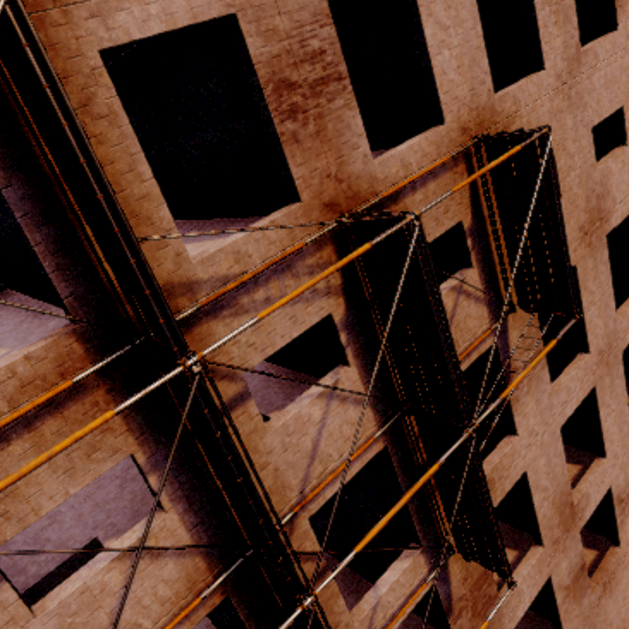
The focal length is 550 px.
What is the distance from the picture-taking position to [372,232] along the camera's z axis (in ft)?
29.6

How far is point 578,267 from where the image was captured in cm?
1514

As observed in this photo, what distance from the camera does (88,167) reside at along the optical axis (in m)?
5.17

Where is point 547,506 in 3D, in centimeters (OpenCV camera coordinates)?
(647, 533, 1554)

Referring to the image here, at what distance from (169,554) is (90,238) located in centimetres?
477

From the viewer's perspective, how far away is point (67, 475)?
23.2 feet

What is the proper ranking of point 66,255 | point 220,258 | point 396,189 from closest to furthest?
point 66,255
point 220,258
point 396,189

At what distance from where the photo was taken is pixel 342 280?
32.0ft

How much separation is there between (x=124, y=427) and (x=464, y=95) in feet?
29.9

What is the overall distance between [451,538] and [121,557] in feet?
26.0

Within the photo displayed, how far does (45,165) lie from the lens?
6.50m

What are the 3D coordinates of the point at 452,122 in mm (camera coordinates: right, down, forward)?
(2784, -3883, 11145)

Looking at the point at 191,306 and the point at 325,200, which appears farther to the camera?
the point at 325,200

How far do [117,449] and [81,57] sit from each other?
16.6 ft

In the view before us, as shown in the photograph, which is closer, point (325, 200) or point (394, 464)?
point (325, 200)

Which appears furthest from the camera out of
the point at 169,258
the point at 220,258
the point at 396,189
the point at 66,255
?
the point at 396,189

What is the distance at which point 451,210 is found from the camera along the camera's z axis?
11421 millimetres

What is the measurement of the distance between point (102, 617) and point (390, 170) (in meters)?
8.53

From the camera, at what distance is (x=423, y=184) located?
10.8 m

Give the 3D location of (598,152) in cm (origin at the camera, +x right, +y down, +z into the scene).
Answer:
(897, -515, 1755)

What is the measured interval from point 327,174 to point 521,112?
6.07 metres

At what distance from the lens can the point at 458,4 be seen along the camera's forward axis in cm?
1084

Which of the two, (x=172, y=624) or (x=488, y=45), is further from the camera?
(x=488, y=45)
